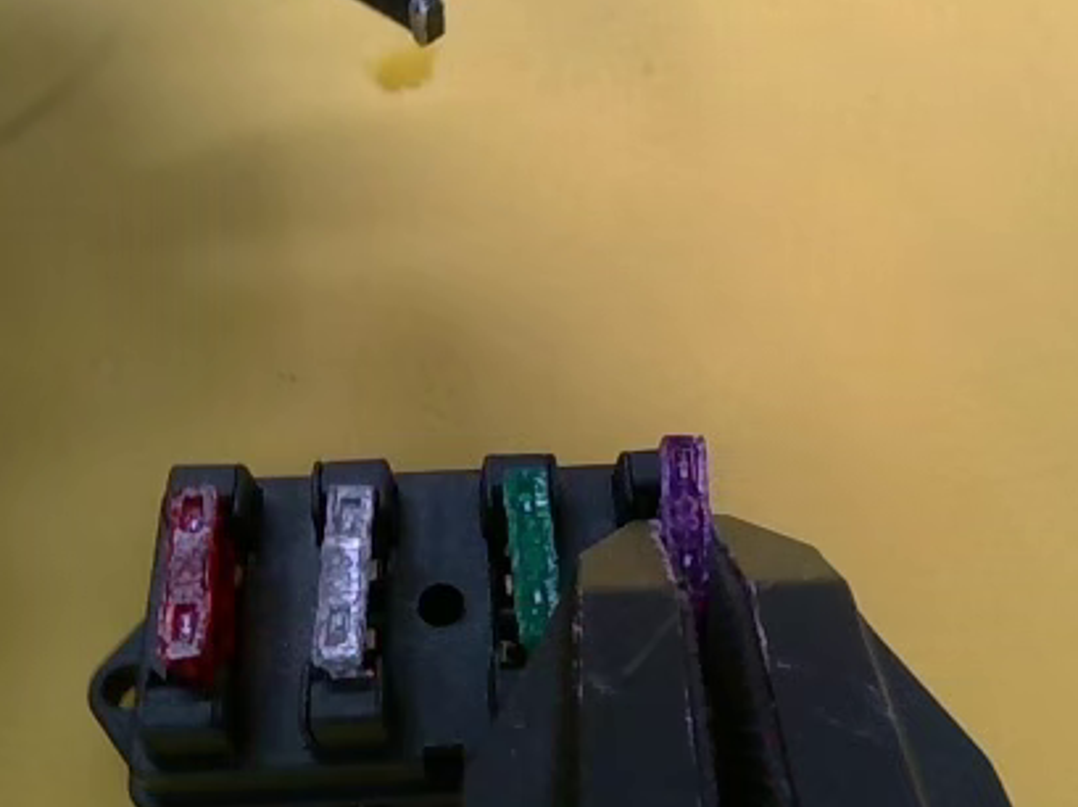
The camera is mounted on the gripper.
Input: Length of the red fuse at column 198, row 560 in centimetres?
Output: 2.1
